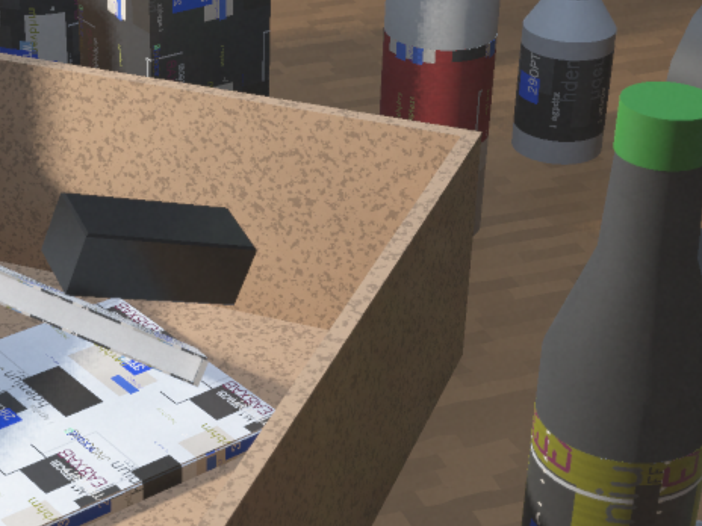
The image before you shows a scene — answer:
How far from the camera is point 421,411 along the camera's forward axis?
0.751m

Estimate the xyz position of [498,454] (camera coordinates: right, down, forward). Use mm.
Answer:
(66, 86, 747)

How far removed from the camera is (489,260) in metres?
0.905

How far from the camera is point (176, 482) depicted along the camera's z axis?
2.332ft

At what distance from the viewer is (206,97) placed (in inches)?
31.11

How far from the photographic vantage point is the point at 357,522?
67.2 centimetres

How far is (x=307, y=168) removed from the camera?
31.11 inches

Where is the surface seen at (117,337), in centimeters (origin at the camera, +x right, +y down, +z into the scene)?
(-7.9, 2.5, 55.8)

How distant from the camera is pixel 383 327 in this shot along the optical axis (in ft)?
2.135

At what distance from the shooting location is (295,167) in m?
0.792

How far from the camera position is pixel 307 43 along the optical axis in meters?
1.173
